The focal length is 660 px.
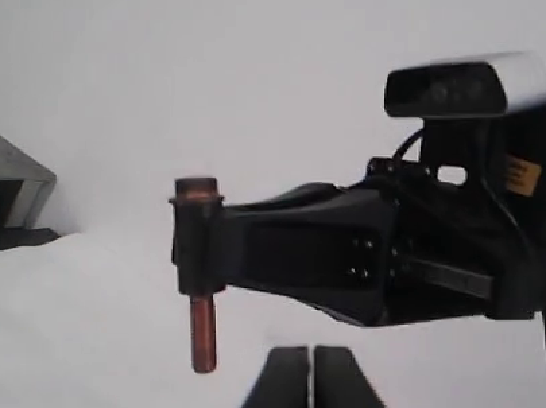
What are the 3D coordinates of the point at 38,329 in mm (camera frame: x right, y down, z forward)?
(-234, 126, 677)

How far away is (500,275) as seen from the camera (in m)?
0.27

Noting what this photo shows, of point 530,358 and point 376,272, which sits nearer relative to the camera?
point 376,272

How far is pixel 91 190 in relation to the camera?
918 millimetres

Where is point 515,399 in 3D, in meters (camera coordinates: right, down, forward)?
(0.274, 0.221, 0.740)

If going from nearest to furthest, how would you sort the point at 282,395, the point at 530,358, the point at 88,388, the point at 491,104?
the point at 282,395
the point at 491,104
the point at 88,388
the point at 530,358

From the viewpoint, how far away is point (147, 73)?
2.883 feet

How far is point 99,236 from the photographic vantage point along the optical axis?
0.92 meters

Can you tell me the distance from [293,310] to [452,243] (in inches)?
22.05

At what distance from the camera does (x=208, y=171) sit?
856 mm

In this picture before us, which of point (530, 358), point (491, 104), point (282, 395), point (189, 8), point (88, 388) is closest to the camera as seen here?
point (282, 395)

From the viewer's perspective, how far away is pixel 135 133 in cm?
88.9

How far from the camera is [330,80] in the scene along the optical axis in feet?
2.62

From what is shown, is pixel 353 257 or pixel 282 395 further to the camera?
pixel 353 257

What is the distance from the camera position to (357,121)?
2.584 ft

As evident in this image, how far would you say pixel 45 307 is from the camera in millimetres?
720

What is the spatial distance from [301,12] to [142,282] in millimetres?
400

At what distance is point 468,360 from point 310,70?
0.39 m

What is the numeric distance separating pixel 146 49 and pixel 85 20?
0.318 feet

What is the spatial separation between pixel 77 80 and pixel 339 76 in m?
0.36

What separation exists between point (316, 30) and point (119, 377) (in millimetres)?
454

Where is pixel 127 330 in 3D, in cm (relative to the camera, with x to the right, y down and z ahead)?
(-16.6, 14.5, 76.7)
